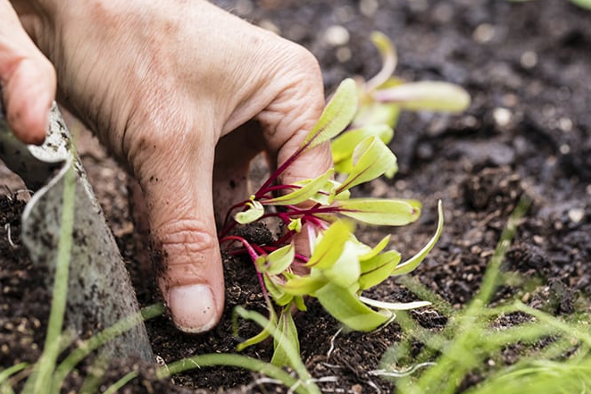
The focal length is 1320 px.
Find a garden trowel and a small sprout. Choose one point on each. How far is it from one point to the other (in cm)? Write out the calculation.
Garden trowel: pixel (39, 175), depth ≈ 39.8 cm
Small sprout: pixel (328, 232), depth ≈ 39.5 cm
Difference in the image plane ≈ 8.8 cm
Depth difference = 39.8 − 39.5 = 0.3 cm
Distance = √(difference in the image plane² + depth difference²) = √(8.8² + 0.3²) = 8.8 cm
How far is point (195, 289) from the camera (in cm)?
43.5
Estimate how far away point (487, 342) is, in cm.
39.9
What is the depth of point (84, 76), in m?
0.46
